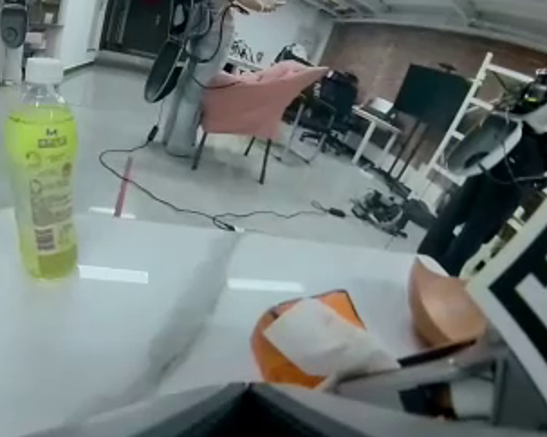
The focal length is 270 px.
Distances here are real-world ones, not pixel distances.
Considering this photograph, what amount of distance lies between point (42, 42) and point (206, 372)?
152.18 inches

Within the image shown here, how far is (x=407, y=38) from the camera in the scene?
4.050 m

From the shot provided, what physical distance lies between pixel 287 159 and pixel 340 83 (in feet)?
6.494

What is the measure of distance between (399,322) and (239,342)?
0.971ft

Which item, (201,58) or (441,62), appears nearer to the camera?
(201,58)

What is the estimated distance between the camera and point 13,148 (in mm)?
159

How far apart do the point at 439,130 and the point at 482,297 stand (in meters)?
3.835

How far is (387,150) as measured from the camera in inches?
159.38

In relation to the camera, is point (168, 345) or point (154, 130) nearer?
point (168, 345)

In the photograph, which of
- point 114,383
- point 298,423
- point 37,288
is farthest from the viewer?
point 37,288

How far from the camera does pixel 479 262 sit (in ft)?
7.530

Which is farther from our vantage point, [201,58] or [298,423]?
[201,58]

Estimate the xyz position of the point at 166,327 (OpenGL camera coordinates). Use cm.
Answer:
(-11.2, -11.5, -25.9)

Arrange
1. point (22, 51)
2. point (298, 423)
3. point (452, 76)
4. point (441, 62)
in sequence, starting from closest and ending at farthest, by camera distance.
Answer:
point (298, 423)
point (22, 51)
point (452, 76)
point (441, 62)

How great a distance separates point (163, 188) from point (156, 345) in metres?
1.242

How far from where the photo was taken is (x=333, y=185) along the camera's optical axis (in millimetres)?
2551

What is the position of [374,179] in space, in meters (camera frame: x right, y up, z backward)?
(1.344, 0.527, -3.570)

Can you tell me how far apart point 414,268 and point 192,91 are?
1.633m

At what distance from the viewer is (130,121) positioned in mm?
2078

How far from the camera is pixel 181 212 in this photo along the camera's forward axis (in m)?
1.227

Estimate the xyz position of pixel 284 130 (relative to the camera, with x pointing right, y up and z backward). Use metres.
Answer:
(0.165, 1.247, -3.834)

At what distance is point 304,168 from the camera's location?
2637mm

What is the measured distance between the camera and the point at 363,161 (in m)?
4.178
